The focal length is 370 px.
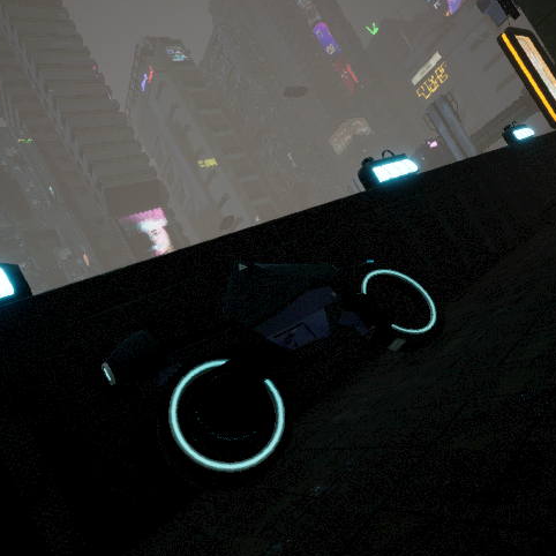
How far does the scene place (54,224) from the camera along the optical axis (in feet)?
185

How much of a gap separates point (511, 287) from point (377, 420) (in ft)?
8.78

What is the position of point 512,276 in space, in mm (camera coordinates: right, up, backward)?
(2926, -15, -4637)

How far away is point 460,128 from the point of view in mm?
42740

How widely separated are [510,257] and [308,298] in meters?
4.82

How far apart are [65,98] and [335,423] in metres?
73.6

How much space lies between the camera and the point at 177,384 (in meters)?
2.41

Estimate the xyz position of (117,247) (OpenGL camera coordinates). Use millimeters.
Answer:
(-26467, 4521, -61266)

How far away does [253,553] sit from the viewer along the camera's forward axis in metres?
1.55

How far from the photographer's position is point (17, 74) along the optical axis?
65510mm

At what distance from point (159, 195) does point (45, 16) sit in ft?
113

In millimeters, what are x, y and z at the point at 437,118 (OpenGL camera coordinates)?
(18189, 17794, -44120)

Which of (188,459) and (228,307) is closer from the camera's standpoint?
(188,459)

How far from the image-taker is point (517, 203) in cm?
759

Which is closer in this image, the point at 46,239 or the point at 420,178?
the point at 420,178

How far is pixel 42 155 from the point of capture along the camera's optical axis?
61672mm

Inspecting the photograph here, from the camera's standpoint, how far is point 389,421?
7.21 feet

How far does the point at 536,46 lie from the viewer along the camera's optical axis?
15.1 metres

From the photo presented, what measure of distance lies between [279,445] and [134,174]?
66.1 m

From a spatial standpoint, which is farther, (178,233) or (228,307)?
(178,233)

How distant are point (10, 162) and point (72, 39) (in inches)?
990

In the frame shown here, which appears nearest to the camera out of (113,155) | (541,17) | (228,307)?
(228,307)

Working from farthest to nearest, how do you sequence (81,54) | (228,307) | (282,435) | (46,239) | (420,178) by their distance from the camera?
(81,54) > (46,239) > (420,178) > (228,307) > (282,435)
